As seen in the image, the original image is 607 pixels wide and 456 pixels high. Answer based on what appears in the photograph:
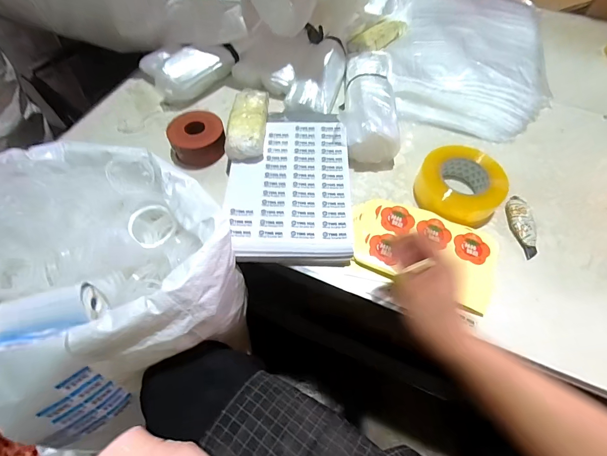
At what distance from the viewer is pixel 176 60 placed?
0.649 metres

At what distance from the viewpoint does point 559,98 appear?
0.768 m

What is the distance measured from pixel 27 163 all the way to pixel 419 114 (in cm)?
68.5

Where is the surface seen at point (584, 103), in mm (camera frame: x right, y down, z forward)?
(643, -285, 758)

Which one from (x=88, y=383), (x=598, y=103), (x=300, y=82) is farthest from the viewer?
(x=598, y=103)

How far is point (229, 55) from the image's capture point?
70.5 centimetres

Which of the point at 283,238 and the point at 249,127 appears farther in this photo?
the point at 249,127

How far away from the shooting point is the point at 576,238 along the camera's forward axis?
55.1 cm

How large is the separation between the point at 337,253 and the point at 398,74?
43.8 cm

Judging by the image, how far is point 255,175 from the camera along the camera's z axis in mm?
560

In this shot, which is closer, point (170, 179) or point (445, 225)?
point (170, 179)

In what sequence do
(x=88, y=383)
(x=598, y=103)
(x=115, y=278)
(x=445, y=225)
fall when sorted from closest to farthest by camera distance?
(x=88, y=383) → (x=115, y=278) → (x=445, y=225) → (x=598, y=103)

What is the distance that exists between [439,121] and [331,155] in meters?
0.261

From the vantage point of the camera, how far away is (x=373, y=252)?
50.8 cm

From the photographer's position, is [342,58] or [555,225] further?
[342,58]

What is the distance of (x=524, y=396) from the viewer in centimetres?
31.7

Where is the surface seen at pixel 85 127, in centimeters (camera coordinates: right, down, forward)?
(-44.6, -20.6, 67.8)

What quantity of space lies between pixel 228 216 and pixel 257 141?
0.142 m

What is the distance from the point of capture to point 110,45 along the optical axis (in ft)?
2.465

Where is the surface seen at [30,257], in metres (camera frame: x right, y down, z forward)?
(-0.366, 0.040, 0.443)

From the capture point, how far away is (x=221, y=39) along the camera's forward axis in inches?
26.38

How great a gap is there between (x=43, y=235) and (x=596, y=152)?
969mm

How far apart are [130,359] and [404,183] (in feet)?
1.681
